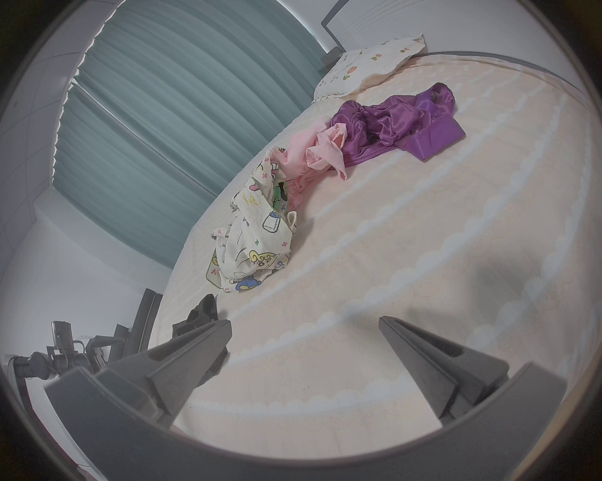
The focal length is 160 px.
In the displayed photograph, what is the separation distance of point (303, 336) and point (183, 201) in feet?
6.493

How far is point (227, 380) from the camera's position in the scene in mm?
190

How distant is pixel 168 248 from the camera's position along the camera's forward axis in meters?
1.912

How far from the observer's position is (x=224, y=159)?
4.491 feet

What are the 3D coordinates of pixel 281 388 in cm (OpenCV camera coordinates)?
(-2.1, 16.2, 14.0)

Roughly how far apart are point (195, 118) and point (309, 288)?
5.568ft

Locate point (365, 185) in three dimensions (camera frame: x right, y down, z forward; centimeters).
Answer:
(9.5, -8.2, 22.2)

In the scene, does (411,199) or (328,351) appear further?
(411,199)

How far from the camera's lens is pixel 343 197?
239mm

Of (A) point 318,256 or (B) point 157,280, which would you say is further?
(B) point 157,280

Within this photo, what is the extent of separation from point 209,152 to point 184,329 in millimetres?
1598

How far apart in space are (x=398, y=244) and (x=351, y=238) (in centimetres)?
5.7

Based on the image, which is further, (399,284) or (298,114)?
(298,114)

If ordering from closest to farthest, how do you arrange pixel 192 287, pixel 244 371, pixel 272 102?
1. pixel 244 371
2. pixel 192 287
3. pixel 272 102

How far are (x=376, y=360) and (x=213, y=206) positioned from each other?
1.276m

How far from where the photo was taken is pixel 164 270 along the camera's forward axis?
207.4cm

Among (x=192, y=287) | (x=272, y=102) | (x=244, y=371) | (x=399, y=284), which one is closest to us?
(x=399, y=284)

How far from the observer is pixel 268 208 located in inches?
9.00

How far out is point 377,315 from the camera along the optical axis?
12.8cm

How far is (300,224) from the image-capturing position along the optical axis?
0.899ft

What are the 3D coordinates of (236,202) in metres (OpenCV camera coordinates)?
(-0.093, -0.056, 0.225)

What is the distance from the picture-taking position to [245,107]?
3.613ft

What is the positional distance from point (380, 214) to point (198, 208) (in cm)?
195.6
